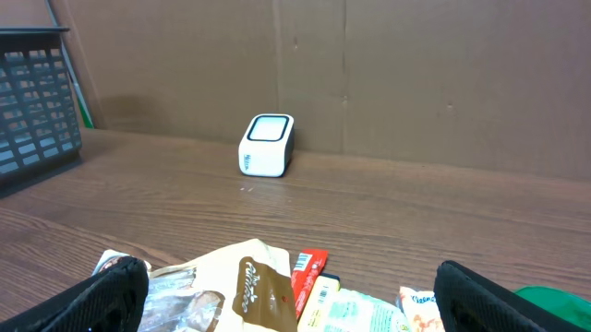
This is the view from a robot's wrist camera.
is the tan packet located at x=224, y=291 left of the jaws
Yep.
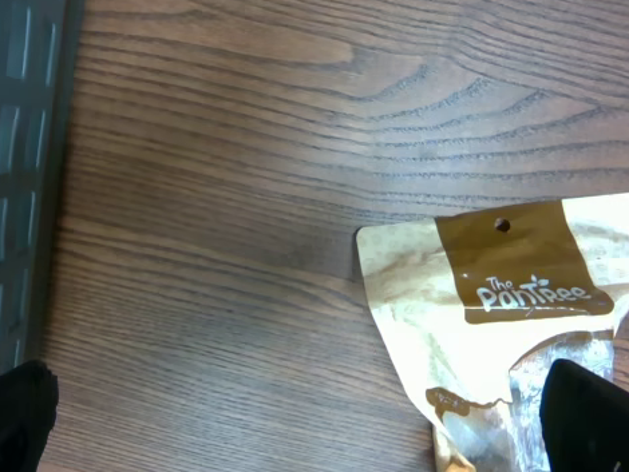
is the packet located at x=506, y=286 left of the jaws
Nope.
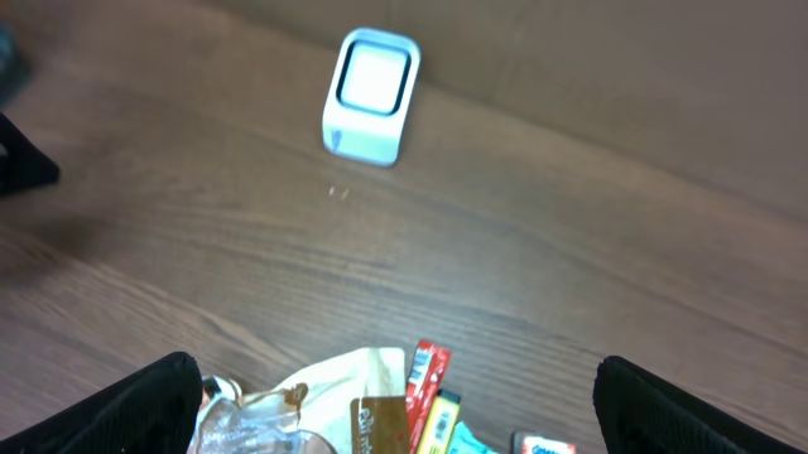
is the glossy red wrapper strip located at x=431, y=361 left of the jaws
Nope.
